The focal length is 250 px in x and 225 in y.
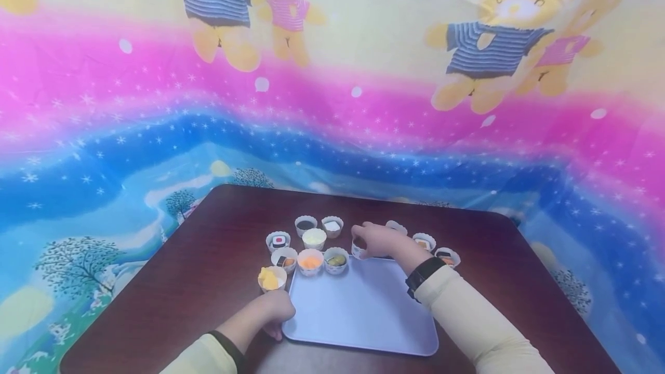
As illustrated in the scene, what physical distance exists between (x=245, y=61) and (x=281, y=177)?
0.384m

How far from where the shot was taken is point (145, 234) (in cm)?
55.2

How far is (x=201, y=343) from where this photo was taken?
34.3 centimetres

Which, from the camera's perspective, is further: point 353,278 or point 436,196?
point 436,196

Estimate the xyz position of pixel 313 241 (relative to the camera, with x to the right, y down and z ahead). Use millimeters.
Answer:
(-46, 154, 626)

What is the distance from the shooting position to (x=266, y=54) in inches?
23.31

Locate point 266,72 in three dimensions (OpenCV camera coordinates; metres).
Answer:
(-0.163, -0.320, 0.616)

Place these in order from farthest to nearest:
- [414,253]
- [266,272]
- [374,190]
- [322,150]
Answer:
[374,190], [322,150], [266,272], [414,253]

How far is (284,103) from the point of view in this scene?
2.186ft

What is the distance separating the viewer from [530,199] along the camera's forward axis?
31.42 inches

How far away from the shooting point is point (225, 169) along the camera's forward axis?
0.821m

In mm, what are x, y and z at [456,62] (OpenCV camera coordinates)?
(262, -294, 518)

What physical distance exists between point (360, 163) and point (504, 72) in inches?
15.50

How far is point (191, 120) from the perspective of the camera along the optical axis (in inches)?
27.21

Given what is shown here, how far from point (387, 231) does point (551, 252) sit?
0.543 meters

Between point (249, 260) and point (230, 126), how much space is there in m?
0.426

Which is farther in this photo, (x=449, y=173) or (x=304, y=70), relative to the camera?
(x=449, y=173)

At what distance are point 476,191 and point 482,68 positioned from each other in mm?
420

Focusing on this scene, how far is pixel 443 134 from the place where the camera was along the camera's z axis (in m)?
0.659

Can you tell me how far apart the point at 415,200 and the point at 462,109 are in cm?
34.8

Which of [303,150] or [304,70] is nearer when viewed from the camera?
[304,70]

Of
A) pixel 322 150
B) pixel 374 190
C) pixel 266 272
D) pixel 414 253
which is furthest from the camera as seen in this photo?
pixel 374 190

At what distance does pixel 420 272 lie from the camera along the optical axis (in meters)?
0.401
